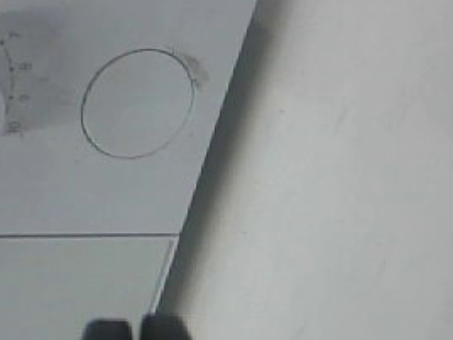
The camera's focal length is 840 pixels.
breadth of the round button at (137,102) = 3.5 cm
